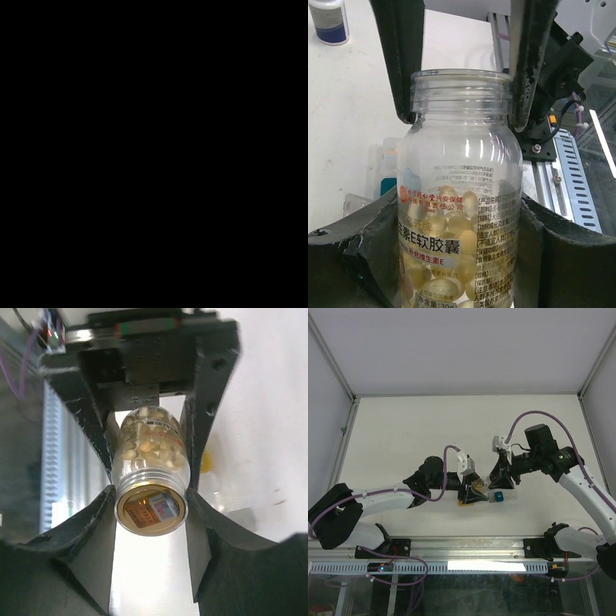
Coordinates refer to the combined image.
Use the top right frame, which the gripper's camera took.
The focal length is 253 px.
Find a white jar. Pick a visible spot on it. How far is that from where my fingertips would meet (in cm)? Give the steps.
Where the fingertips would meet: at (458, 186), depth ≈ 14.9 cm
White jar: at (328, 20), depth ≈ 38.3 cm
Ahead = object depth - fingertip depth = 38.3 - 14.9 = 23.4 cm
Right of the fingertips ≈ -20.0 cm
Down from the fingertips ≈ -22.7 cm
Total distance = √(ahead² + right² + down²) = √(23.4² + (-20.0)² + (-22.7)²) = 38.2 cm
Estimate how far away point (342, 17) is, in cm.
39.2
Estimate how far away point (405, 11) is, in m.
0.091
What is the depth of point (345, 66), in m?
0.398
